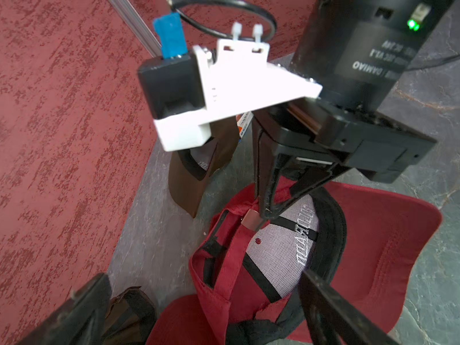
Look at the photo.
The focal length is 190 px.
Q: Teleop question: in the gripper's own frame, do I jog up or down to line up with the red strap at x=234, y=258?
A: down
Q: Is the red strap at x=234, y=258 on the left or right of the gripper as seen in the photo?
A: right
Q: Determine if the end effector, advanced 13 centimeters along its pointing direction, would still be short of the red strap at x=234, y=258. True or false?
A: false
